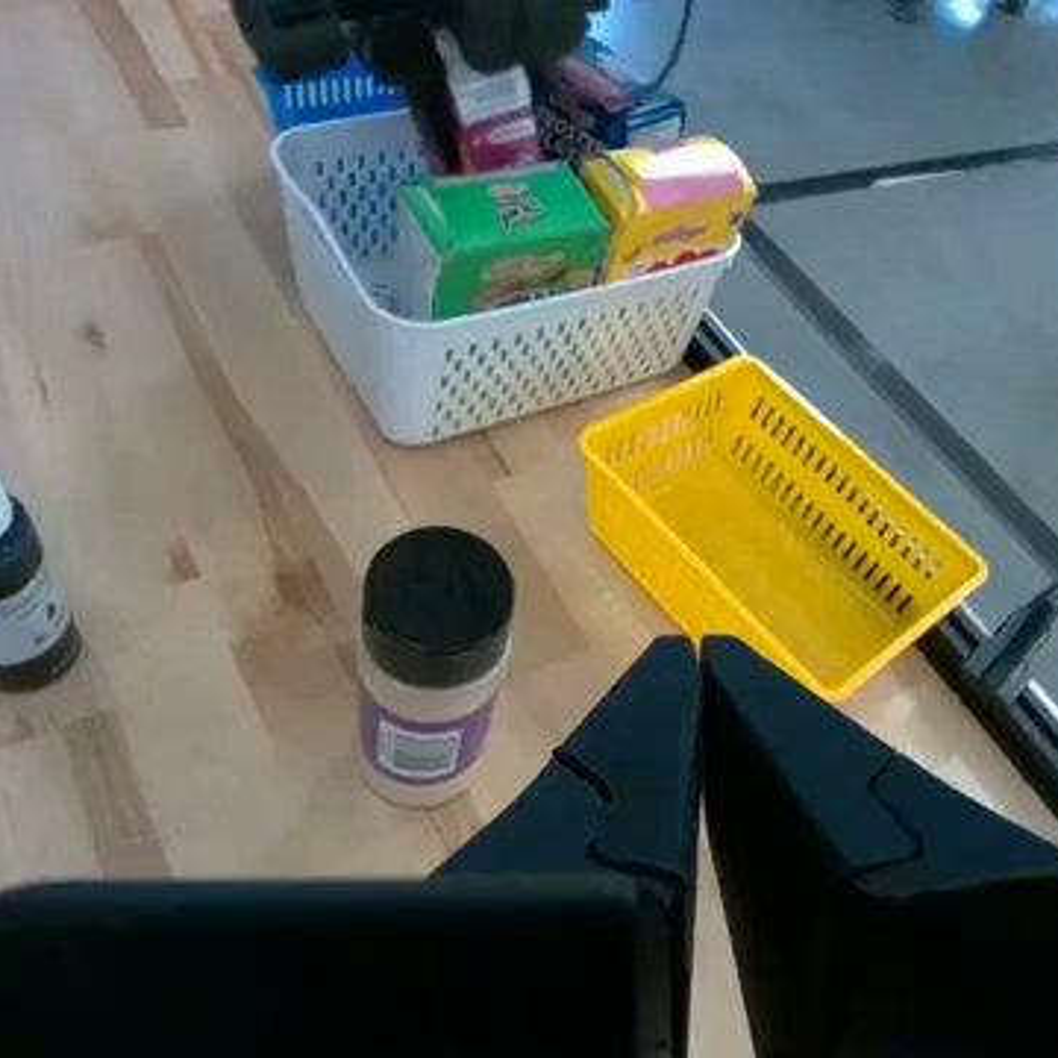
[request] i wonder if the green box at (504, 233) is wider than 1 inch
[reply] yes
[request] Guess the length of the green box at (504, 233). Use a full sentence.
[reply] Measured along its longest side, the green box at (504, 233) is about 3.4 inches.
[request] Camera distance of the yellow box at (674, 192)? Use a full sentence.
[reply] From the viewpoint of this photo, the yellow box at (674, 192) is 16.3 inches away.
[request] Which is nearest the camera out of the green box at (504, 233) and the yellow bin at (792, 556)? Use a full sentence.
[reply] In the depth comparison of the green box at (504, 233) and the yellow bin at (792, 556), the closer one is the green box.
